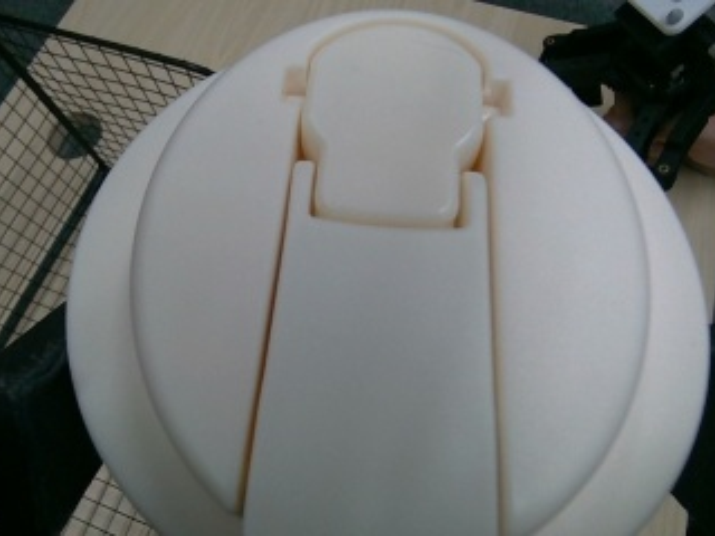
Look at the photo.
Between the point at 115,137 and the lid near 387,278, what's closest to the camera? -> The lid near 387,278
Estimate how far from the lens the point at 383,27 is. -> 7.2 centimeters
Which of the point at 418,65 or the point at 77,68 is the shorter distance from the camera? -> The point at 418,65
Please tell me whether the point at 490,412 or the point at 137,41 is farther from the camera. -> The point at 137,41
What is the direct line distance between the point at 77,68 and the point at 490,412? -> 49.7 centimeters
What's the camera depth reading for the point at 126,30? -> 44.4 centimeters
